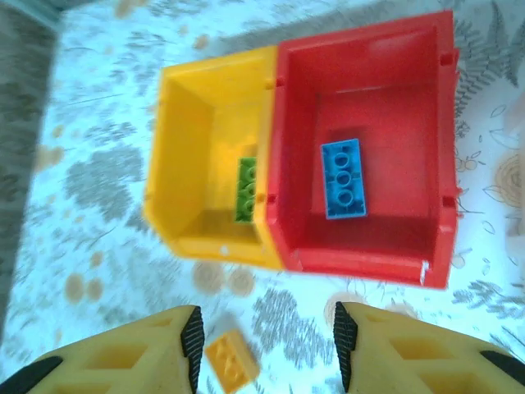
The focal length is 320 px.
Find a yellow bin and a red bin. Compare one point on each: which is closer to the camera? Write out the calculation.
Yellow bin: at (205, 123), depth ≈ 34.4 cm
Red bin: at (394, 107), depth ≈ 27.8 cm
Compare the depths: 27.8 < 34.4
Answer: red bin
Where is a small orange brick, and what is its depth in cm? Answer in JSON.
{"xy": [230, 363], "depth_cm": 29.1}
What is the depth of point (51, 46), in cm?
57.9
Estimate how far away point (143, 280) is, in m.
0.376
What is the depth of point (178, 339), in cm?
7.2
